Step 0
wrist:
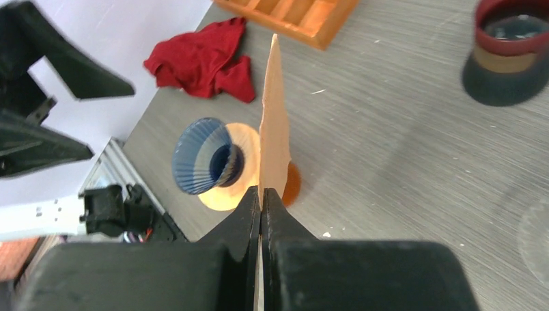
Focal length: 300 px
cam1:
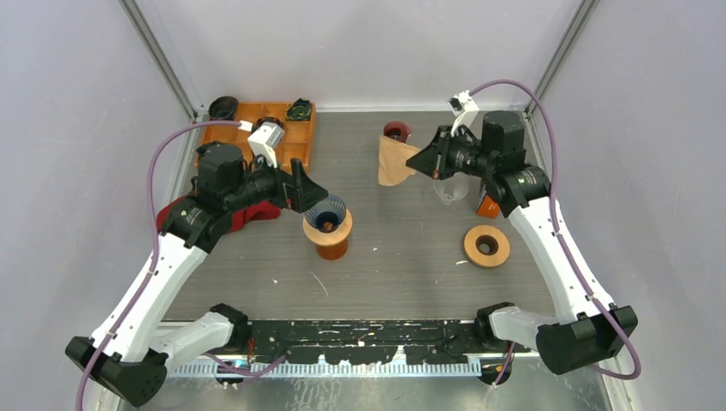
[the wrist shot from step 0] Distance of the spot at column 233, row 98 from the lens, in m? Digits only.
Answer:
0.62
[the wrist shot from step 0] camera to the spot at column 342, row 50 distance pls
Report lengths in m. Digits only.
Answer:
0.52
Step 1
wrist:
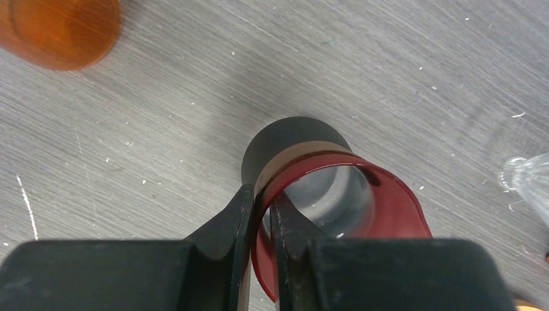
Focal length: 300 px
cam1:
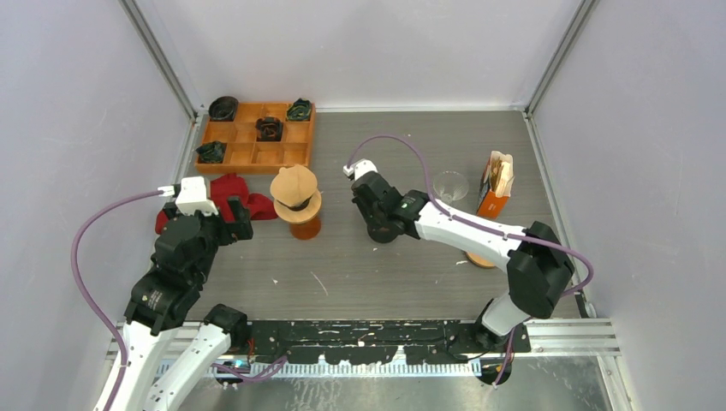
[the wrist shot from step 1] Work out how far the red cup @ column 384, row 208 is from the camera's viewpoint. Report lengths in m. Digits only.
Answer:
0.15
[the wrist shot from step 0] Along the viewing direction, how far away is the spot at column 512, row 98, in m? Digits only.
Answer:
0.36
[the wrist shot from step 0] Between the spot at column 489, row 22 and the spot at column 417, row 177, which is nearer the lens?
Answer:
spot at column 489, row 22
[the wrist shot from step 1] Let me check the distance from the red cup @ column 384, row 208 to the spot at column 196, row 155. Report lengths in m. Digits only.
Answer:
0.16
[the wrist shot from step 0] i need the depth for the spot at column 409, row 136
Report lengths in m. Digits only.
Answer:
0.42
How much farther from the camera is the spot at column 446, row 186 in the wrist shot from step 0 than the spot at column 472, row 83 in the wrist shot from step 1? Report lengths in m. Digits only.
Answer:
0.11
